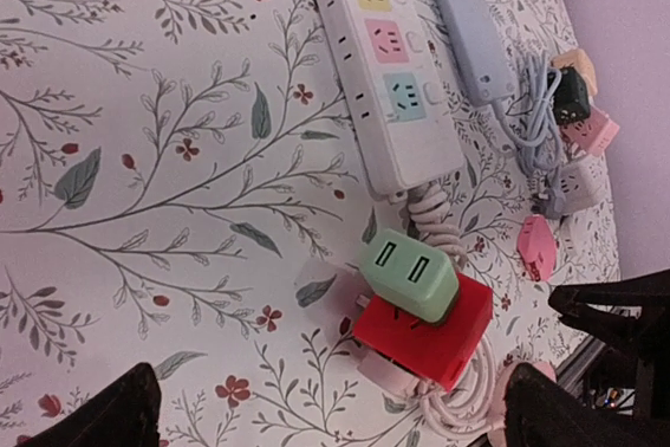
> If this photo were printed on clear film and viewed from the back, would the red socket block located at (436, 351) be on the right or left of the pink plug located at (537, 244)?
Right
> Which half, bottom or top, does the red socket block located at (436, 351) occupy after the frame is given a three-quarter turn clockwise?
Top
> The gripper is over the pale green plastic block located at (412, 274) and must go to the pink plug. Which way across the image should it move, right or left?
Right
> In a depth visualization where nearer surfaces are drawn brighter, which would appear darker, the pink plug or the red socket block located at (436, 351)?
The pink plug
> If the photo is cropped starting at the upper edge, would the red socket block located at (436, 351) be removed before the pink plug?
No
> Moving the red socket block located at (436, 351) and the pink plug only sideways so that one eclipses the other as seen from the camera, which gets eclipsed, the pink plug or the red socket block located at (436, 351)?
The pink plug
